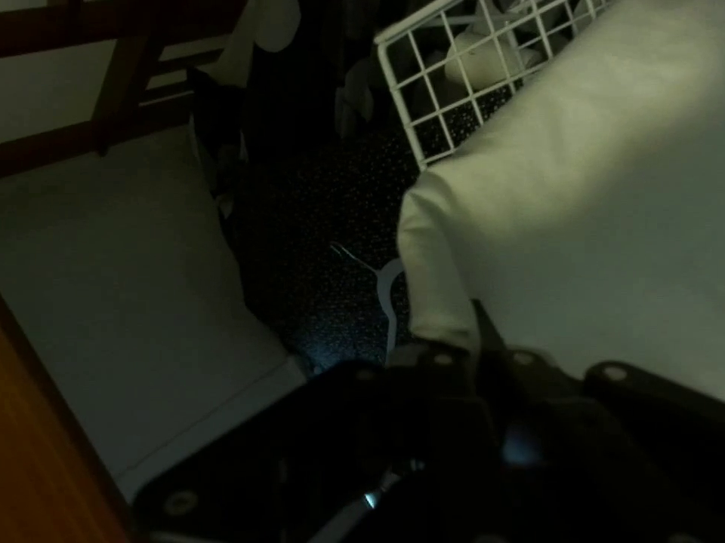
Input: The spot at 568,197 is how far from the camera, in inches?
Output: The depth is 7.7in.
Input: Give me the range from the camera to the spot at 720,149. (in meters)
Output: I'd say 0.199m.
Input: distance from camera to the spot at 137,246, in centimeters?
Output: Looks like 128.0cm.
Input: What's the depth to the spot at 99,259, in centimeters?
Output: Depth: 122.5cm.
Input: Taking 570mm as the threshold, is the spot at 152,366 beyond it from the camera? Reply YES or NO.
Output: YES.
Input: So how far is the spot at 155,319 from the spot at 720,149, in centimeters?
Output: It comes to 123.7cm.
